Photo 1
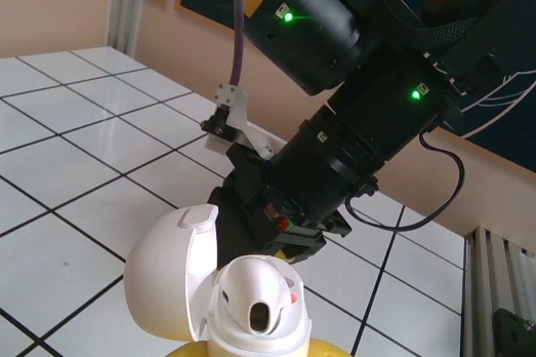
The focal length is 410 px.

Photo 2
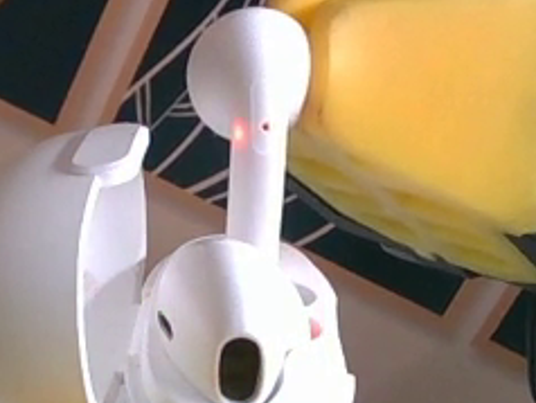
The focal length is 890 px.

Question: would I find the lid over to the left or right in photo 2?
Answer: left

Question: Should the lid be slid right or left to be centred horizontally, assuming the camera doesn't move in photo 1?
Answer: right

